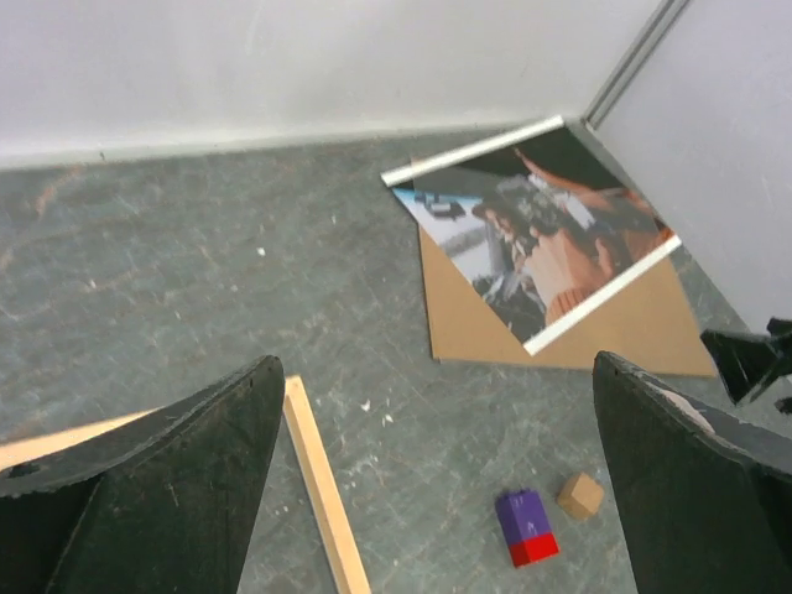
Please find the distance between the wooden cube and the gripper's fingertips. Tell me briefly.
roughly 42.8 cm
